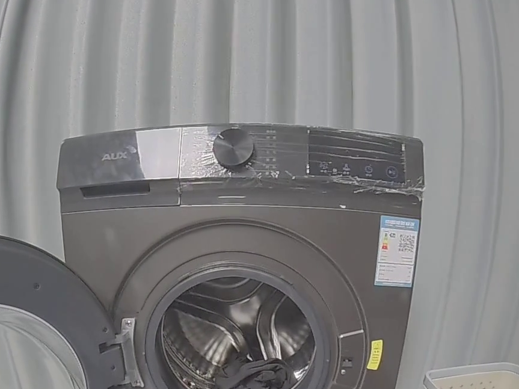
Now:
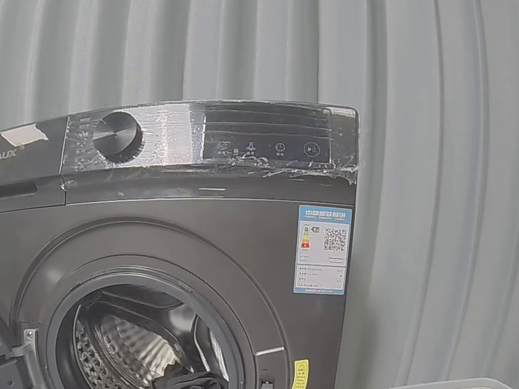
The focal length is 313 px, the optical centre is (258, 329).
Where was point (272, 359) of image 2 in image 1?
[353, 340]
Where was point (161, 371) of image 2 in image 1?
[220, 363]
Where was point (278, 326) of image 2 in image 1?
[360, 312]
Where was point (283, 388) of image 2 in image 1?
[360, 365]
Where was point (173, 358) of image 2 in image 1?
[233, 350]
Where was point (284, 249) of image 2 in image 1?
[368, 250]
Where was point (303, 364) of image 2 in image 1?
[378, 343]
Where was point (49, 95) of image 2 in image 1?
[97, 103]
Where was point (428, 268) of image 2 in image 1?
[451, 266]
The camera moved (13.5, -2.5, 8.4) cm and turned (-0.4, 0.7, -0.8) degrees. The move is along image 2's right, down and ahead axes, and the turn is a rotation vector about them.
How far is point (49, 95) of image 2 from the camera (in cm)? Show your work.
In image 1: (97, 103)
Lens distortion: too large to triangulate
Estimated depth ≈ 71.9 cm
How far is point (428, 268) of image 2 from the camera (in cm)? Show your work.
In image 1: (451, 266)
Lens distortion: too large to triangulate
Estimated depth ≈ 94.2 cm
